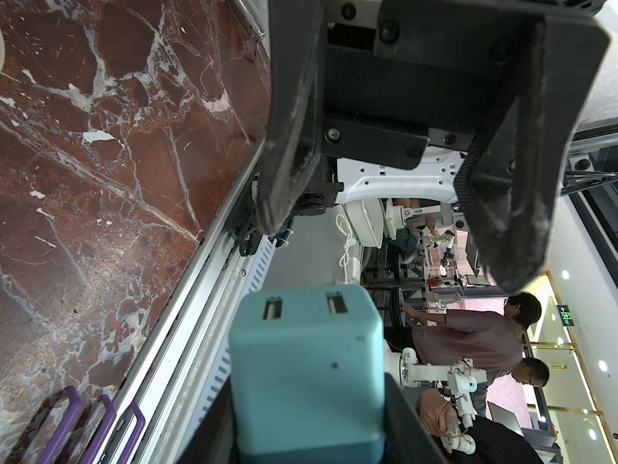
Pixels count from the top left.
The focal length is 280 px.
| the plug at column 306, row 369 observed depth | 7.2 cm. |
| the point at column 346, row 131 observed depth | 13.6 cm. |
| the point at column 335, row 321 observed depth | 7.3 cm. |
| the point at column 23, row 293 observed depth | 22.1 cm. |
| the point at column 373, row 28 observed depth | 11.3 cm. |
